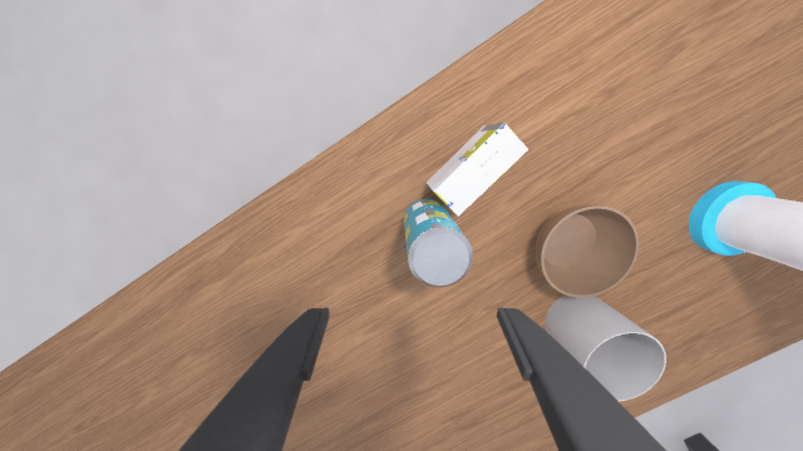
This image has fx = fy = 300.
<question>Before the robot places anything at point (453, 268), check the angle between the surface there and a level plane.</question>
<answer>~0°.</answer>
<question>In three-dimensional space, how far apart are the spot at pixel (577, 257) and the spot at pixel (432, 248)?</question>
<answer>~24.5 centimeters.</answer>
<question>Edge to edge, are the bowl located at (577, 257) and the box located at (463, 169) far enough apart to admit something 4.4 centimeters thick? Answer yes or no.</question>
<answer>Yes.</answer>
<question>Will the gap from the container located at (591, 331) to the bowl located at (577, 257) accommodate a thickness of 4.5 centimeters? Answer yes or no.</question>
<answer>No.</answer>
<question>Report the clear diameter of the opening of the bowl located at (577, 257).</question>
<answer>~10.2 centimeters.</answer>
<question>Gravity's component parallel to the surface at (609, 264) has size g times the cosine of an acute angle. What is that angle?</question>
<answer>~20°.</answer>
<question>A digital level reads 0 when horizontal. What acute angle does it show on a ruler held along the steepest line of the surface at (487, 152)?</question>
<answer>~1°.</answer>
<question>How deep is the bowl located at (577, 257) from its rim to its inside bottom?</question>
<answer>~4.3 centimeters.</answer>
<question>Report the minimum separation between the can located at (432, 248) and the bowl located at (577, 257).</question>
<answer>~9.9 centimeters.</answer>
